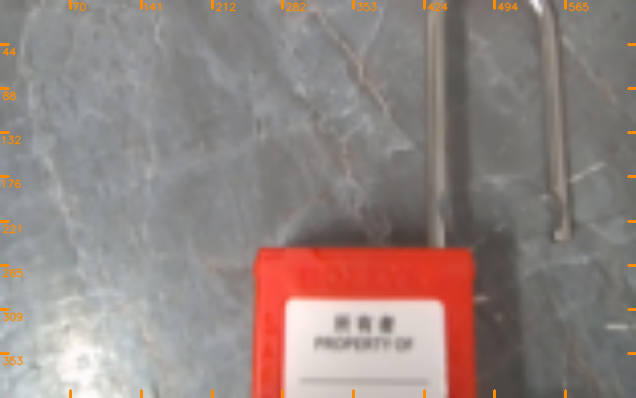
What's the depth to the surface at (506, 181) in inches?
Roughly 4.4 in.

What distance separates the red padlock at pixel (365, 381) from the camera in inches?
Roughly 3.6 in.

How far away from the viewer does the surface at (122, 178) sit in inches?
Roughly 4.8 in.

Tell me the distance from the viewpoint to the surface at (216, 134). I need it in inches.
Roughly 4.7 in.

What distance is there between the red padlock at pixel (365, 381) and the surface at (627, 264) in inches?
Roughly 2.4 in.

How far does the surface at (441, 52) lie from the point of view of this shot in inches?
Roughly 4.5 in.

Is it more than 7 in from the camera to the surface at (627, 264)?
No.

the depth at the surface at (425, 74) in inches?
Roughly 4.5 in.

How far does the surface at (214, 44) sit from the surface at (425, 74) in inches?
Roughly 1.9 in.

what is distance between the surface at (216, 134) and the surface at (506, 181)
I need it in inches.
Roughly 2.5 in.

